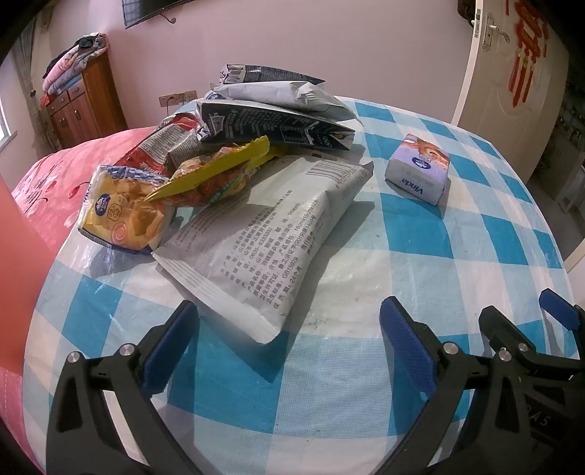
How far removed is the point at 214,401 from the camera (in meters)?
0.082

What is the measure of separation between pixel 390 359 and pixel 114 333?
0.520 feet

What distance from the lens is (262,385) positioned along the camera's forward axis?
88 millimetres

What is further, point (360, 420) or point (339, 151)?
point (339, 151)

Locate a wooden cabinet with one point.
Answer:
(86, 104)

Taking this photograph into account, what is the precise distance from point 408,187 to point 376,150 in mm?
68

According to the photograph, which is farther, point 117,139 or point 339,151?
point 117,139

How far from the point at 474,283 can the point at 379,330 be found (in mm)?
85

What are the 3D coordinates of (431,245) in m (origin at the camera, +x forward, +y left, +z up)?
(0.135, -0.100, -0.005)

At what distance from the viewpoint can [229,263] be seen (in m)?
0.109

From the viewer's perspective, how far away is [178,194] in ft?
0.392

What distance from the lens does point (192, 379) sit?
8.8cm

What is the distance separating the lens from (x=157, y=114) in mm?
1325

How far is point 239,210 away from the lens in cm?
13.1

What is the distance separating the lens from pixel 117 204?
0.121m

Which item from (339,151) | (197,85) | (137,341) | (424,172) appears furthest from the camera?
(197,85)

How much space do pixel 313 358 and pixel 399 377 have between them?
4.6 centimetres

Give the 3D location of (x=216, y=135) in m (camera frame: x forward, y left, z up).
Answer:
(0.135, 0.049, 0.070)
